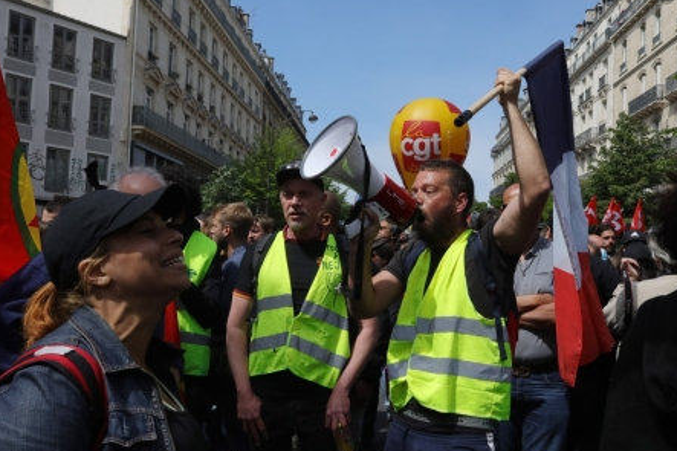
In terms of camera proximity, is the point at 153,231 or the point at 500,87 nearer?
the point at 153,231

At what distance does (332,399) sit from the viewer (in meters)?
3.43

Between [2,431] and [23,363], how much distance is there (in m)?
0.14

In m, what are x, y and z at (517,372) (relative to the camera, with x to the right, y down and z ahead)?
(0.97, 0.80, 4.04)

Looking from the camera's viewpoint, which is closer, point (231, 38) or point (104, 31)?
point (104, 31)

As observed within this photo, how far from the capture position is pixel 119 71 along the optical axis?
33.2m

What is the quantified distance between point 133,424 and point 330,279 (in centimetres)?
215

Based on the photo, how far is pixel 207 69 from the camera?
4358 cm

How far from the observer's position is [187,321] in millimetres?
4031

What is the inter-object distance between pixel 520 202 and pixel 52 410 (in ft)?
5.42

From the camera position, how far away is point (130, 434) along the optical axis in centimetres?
151

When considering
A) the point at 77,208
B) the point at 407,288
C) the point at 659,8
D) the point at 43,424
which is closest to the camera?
the point at 43,424

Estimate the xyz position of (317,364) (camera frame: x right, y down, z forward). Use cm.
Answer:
(-10, 66, 355)

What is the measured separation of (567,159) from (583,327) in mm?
686

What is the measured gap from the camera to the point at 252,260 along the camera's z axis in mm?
3786

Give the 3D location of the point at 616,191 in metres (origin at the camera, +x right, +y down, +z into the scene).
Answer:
(12.86, -1.56, 34.35)

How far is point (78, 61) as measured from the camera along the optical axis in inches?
1258

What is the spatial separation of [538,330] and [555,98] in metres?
1.68

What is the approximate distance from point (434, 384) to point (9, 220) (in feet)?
5.81

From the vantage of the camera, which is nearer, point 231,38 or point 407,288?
point 407,288

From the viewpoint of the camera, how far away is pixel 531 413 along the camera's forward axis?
402 cm

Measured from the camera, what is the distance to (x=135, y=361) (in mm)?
1728

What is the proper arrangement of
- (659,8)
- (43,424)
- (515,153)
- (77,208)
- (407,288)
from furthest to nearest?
(659,8)
(407,288)
(515,153)
(77,208)
(43,424)
